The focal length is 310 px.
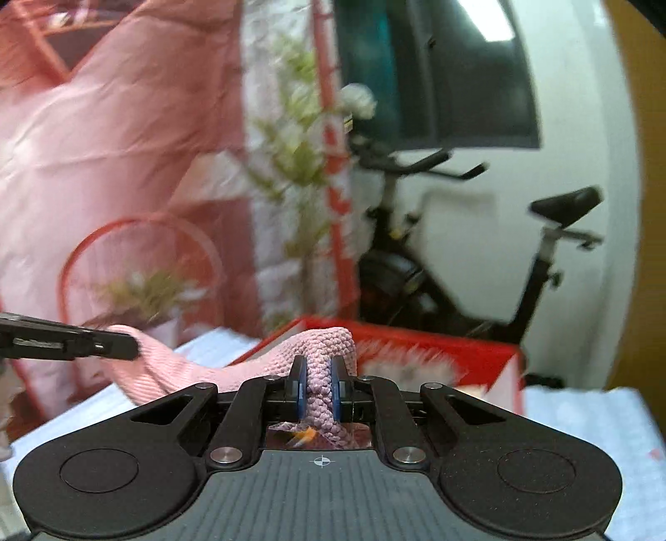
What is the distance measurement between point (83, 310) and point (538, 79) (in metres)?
1.57

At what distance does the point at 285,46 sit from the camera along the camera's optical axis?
0.72 m

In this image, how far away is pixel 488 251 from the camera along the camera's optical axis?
1088 millimetres

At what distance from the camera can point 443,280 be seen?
1253mm

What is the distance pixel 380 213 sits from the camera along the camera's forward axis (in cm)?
109.5

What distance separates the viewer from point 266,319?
880 mm

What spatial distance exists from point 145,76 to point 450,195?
45.06 inches

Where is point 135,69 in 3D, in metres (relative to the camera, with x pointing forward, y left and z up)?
(0.469, 0.411, 0.499)

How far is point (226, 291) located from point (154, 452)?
29.56 inches

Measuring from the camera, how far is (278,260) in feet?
2.87

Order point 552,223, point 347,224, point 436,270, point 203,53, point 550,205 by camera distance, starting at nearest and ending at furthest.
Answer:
point 203,53, point 550,205, point 552,223, point 347,224, point 436,270

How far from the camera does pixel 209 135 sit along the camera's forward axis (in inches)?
25.53

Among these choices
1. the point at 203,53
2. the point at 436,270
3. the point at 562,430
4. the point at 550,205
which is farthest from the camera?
the point at 436,270

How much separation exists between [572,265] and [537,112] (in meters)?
0.58

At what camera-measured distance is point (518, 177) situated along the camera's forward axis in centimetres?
93.1

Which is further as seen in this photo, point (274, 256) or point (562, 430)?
point (274, 256)

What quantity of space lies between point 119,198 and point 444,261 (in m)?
1.18

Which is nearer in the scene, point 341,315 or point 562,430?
point 562,430

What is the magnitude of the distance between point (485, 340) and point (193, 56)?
3.472 feet

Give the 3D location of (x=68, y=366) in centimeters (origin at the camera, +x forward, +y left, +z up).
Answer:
(49.9, 54.3, -16.2)

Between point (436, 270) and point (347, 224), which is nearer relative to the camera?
point (347, 224)

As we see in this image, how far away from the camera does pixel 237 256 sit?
0.78 metres

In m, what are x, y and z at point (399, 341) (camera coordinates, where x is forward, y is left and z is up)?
(0.385, -0.103, -0.063)
